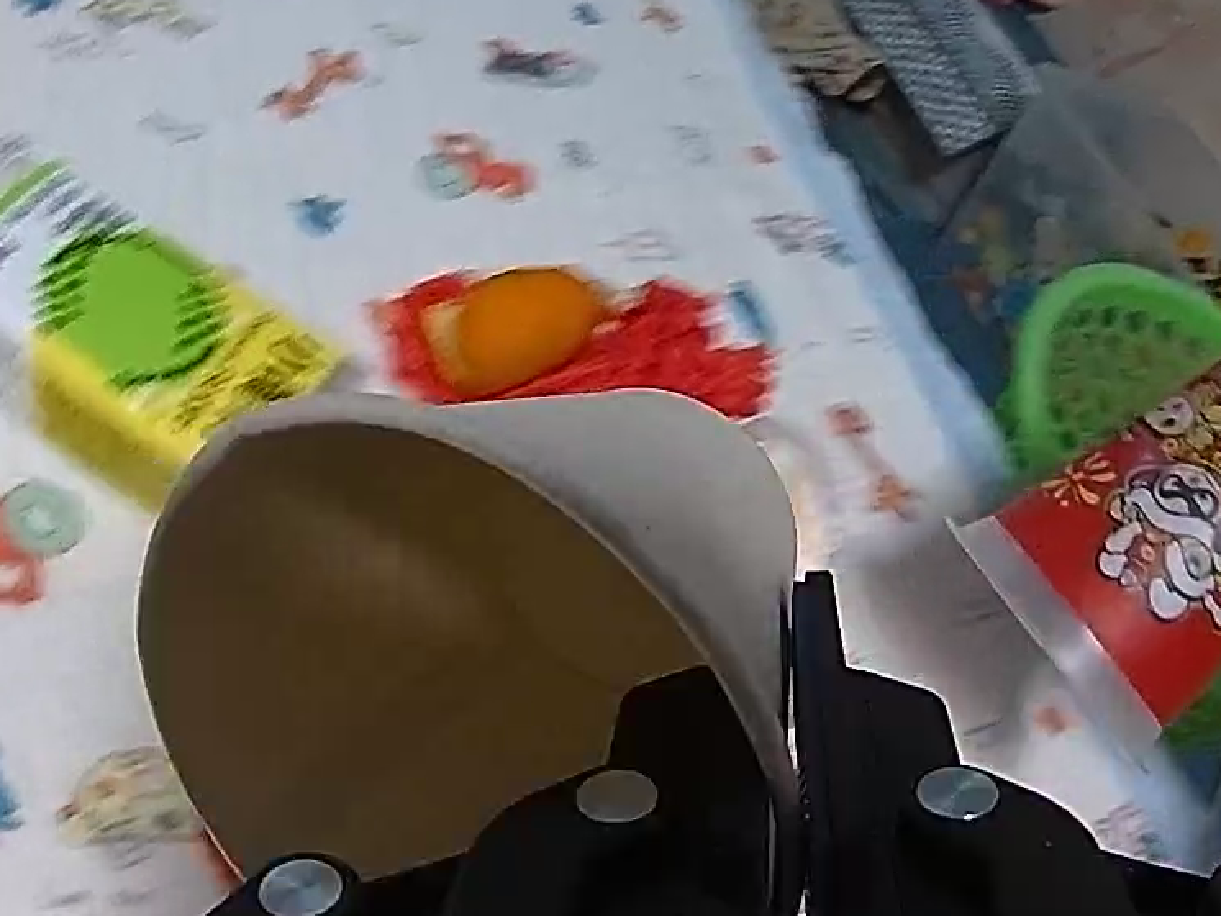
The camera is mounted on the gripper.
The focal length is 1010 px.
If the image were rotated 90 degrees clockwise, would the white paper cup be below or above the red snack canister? Above
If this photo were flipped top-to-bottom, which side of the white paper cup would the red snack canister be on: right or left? Right
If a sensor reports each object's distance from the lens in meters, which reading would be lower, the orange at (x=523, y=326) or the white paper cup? The white paper cup
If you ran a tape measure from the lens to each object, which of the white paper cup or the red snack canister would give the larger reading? The red snack canister
